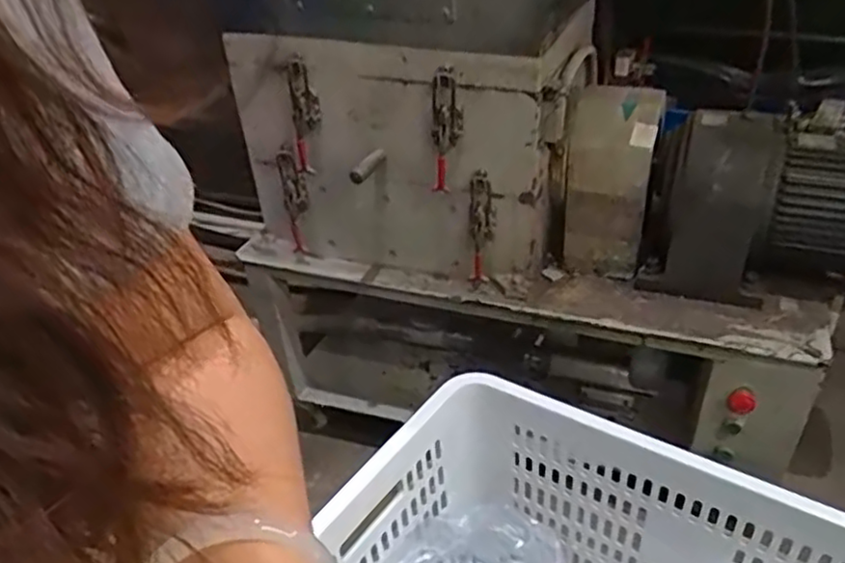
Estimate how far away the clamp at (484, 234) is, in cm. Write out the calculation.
Opposite edges: (481, 168), (479, 284)
Real span ≈ 17.9 cm
Span in pixels = √((481 − 479)² + (284 − 168)²) = 116 px
Focal length ≈ 690 px
Depth = focal length × real span ÷ span in pixels = 690 × 17.9 ÷ 116 = 106.5 cm
